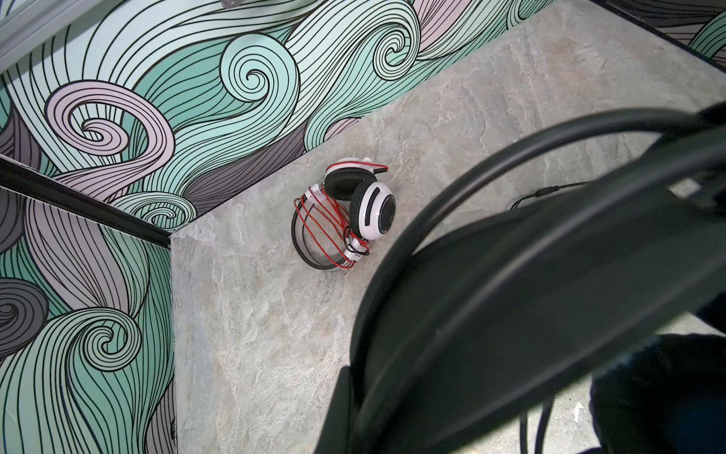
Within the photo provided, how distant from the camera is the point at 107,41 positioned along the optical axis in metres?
0.383

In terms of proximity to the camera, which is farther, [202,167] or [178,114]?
[202,167]

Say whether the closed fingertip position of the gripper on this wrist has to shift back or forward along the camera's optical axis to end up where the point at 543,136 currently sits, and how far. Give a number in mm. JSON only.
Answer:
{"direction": "back", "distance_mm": 29}

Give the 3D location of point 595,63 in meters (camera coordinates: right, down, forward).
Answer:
(0.462, -0.308, 0.493)

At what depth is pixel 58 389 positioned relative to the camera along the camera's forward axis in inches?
15.72

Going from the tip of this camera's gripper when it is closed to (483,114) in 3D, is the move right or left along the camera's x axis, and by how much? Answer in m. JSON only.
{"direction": "right", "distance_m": 0.261}

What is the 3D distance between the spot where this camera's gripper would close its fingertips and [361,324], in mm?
25

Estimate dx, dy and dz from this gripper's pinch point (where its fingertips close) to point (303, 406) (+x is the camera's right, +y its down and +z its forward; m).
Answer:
(-0.089, 0.219, 0.331)

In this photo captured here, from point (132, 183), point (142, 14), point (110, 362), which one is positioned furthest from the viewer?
point (132, 183)

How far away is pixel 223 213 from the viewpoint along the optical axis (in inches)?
25.52

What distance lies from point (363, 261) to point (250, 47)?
1.369 ft

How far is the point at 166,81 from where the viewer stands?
0.448 m

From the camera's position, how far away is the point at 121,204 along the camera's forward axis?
1.939 feet

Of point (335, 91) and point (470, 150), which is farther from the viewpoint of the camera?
point (335, 91)

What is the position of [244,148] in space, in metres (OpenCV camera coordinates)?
(-0.268, -0.186, 0.600)

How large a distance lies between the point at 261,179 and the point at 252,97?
0.206 meters

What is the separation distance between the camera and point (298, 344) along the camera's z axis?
0.467 meters

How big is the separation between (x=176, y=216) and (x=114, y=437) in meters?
0.445

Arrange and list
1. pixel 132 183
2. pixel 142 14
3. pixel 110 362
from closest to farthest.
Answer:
pixel 142 14 → pixel 110 362 → pixel 132 183

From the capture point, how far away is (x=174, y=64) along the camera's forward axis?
0.436 meters

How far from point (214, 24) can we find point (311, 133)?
263mm

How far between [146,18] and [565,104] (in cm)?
72.0

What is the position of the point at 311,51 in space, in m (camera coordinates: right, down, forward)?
(-0.090, -0.333, 0.497)

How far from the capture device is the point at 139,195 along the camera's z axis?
0.592m

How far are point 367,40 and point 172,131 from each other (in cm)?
43.2

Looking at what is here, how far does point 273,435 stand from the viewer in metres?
0.423

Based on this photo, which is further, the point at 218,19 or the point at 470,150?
the point at 470,150
